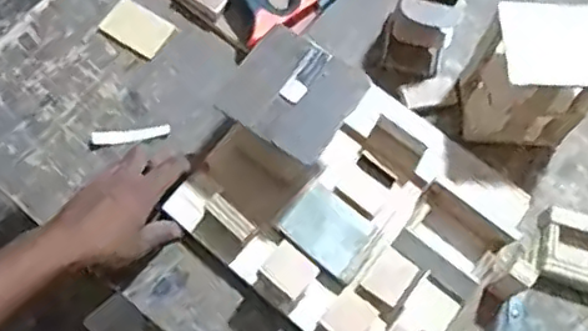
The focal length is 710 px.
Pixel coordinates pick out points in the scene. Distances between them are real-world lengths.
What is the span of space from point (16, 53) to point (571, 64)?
547 millimetres

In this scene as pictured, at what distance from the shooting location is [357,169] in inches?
27.61

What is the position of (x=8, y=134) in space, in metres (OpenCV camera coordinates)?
(-0.290, -0.032, 0.711)

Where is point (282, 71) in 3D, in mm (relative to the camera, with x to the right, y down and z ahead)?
(-10, -84, 634)

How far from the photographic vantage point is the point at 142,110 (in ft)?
2.383

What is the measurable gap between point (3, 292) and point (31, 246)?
0.041 m

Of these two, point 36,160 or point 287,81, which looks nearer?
point 287,81

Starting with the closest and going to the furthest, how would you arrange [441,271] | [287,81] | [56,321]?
[287,81] < [441,271] < [56,321]

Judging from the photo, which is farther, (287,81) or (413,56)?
(413,56)

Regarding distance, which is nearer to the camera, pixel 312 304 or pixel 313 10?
pixel 312 304

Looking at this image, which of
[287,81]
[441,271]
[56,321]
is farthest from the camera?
[56,321]

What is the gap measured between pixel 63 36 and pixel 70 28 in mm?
12

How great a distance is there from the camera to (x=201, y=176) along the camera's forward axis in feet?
2.276

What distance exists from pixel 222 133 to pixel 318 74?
131 millimetres

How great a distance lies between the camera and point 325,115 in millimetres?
624

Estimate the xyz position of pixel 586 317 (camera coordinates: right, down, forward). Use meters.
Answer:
(0.279, 0.145, 0.704)

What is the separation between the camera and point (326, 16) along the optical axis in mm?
784

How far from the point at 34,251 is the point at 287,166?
245mm

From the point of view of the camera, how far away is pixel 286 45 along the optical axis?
642mm

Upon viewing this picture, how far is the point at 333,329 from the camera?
645 mm

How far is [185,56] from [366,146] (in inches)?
8.34

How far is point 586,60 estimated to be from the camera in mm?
628

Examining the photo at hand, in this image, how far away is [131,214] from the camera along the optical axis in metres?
0.616
